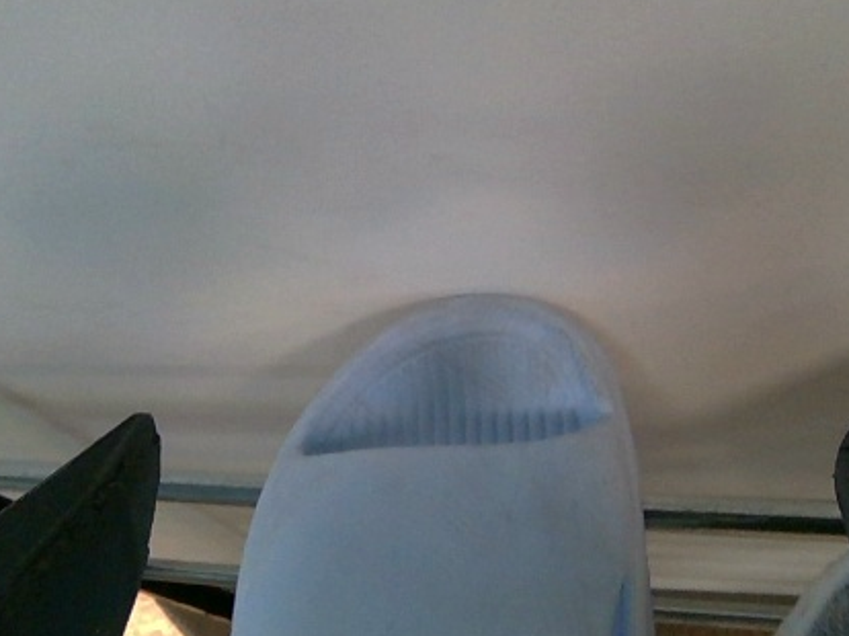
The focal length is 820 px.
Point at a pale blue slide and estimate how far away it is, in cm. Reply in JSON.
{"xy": [443, 589], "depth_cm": 15.3}
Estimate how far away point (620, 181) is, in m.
0.163
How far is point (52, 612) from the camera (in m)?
0.075
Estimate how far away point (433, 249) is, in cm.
19.3
